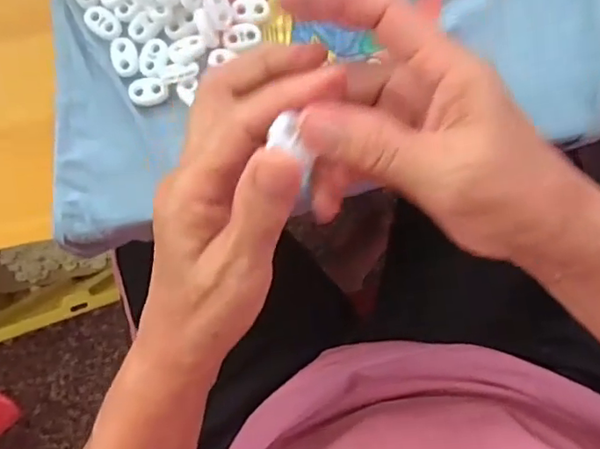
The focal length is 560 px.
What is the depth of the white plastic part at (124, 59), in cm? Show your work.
Edge pixels: (124, 37), (124, 77)
Physical size ~ 2.4 cm
Size in the image = 77 - 37 = 40 px
Distance from the camera = focal length * physical size / size in the image = 560 * 2.4 / 40 = 33.6 cm
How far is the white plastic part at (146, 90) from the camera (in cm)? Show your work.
Edge pixels: (127, 92), (169, 92)
Physical size ~ 2.4 cm
Size in the image = 169 - 127 = 42 px
Distance from the camera = focal length * physical size / size in the image = 560 * 2.4 / 42 = 32.0 cm
